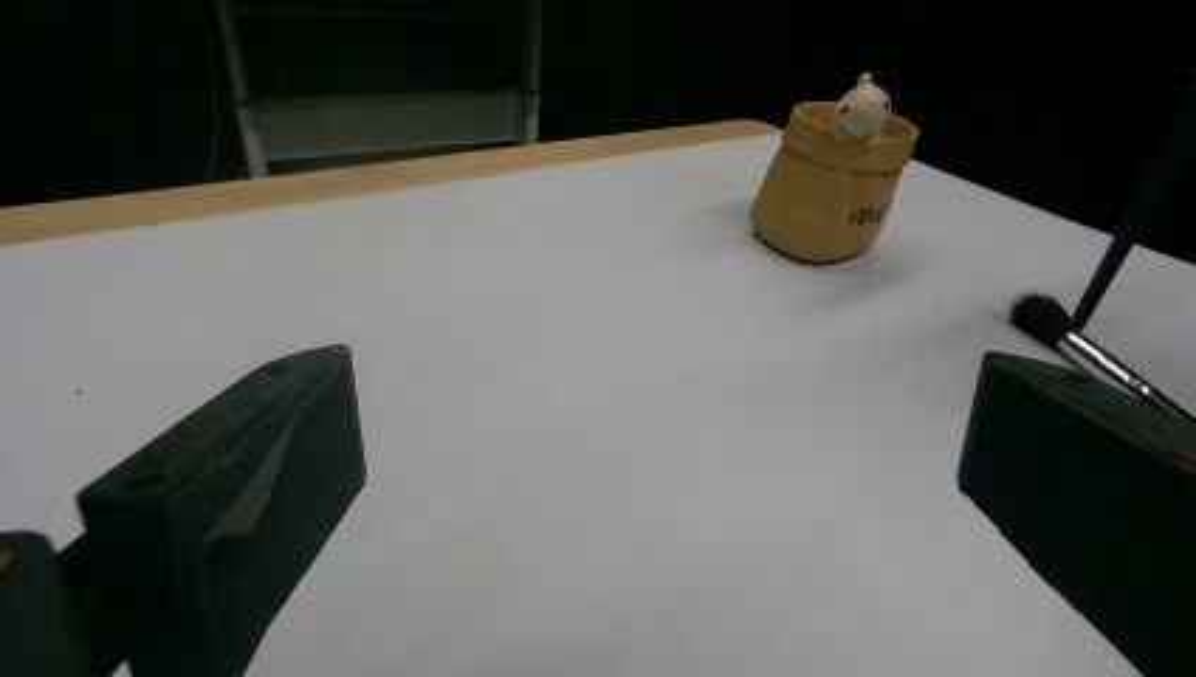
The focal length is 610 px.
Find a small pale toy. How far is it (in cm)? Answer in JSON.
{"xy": [864, 105], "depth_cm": 31.3}
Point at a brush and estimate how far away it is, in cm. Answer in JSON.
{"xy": [1039, 317], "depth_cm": 32.4}
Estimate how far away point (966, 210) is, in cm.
47.6
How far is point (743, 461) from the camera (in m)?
0.234
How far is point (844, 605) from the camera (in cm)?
18.8
